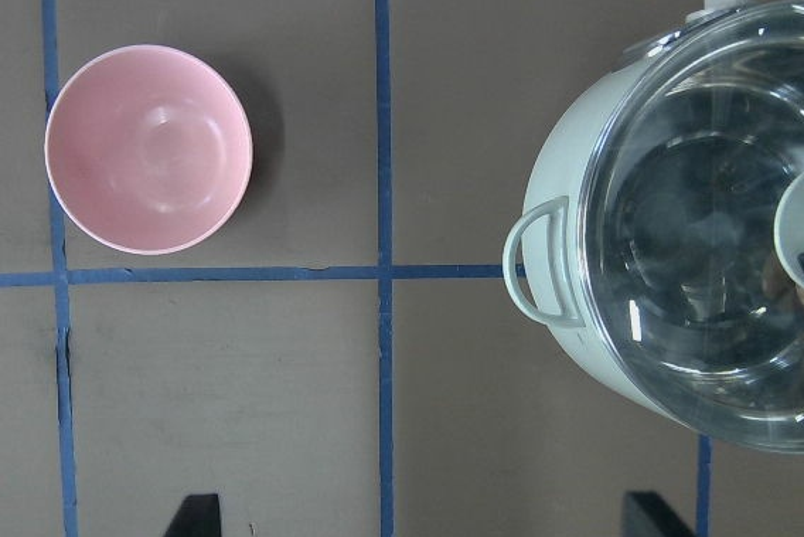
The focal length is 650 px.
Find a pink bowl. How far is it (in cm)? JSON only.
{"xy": [146, 136], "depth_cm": 46.8}
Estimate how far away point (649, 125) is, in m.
0.417
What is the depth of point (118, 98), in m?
0.449
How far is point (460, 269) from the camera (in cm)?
48.5
